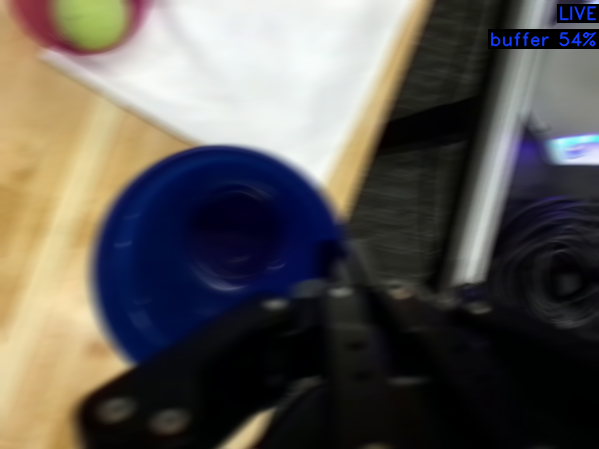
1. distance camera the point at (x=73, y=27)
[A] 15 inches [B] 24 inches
[A]
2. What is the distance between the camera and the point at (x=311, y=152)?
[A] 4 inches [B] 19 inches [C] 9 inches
[B]
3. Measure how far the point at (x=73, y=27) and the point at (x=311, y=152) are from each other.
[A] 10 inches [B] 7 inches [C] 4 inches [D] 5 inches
[A]
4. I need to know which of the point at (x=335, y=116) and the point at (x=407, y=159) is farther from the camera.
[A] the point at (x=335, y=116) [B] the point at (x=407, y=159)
[B]
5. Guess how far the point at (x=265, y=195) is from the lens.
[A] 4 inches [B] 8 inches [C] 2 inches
[B]
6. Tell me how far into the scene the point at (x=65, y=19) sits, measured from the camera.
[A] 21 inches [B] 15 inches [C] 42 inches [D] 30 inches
[B]
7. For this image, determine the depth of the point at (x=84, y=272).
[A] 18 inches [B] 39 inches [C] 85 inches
[A]
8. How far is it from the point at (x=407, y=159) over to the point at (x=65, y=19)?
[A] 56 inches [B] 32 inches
[A]
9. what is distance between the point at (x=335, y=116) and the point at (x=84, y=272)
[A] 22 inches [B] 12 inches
[B]
